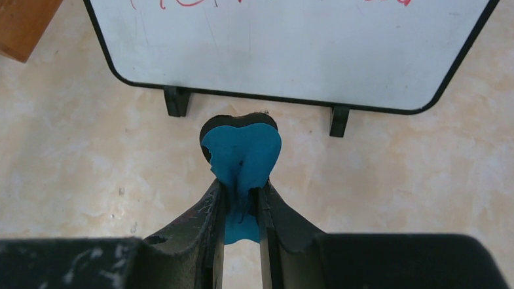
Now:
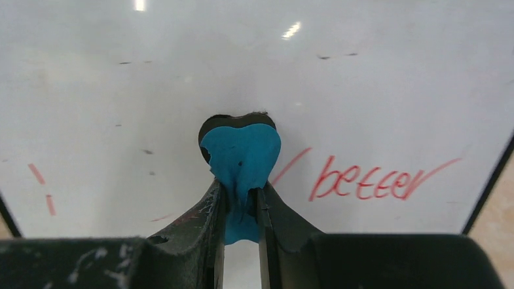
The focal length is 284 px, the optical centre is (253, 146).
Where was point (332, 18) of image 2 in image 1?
out of view
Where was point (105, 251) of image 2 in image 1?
on the gripper
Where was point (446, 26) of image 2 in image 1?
out of view
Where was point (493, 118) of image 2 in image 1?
out of view
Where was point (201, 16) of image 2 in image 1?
out of view
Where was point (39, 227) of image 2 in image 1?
[118, 7]
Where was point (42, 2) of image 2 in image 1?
out of view
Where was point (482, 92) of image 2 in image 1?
out of view
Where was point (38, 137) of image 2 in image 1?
out of view
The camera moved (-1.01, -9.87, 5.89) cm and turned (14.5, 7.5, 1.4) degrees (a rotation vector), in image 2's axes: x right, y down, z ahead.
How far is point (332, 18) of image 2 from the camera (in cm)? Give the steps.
Match in image 1: out of view, so can't triangulate
Depth by eye ≈ 11.8 cm
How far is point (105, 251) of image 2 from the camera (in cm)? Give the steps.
Match in image 1: it moves with the camera, so can't triangulate
Depth by eye ≈ 3.3 cm
